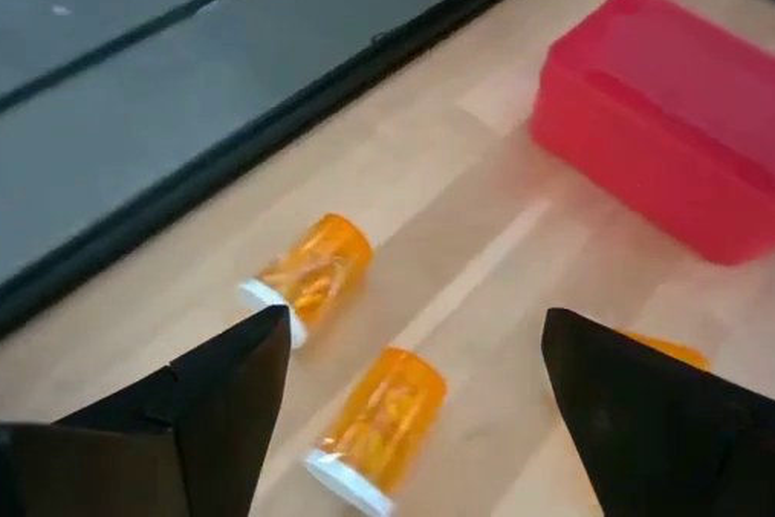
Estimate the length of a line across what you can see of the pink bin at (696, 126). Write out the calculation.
Physical span ≈ 14.0 cm
Edges: (650, 219), (742, 41)
Apparent span = √((742 − 650)² + (219 − 41)²) = 200 px
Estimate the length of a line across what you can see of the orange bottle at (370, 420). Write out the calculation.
Physical span ≈ 4.0 cm
Edges: (345, 403), (416, 452)
Apparent span = √((416 − 345)² + (452 − 403)²) = 86 px
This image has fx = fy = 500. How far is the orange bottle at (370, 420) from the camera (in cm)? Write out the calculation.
Distance from the camera = focal length × physical span / apparent span = 500 × 4.0 / 86 = 23.3 cm
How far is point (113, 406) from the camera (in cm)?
6.4
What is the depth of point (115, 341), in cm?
27.0
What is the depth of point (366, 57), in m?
0.378
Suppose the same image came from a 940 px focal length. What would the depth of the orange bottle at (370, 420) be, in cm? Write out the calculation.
Distance from the camera = focal length × physical span / apparent span = 940 × 4.0 / 86 = 43.7 cm
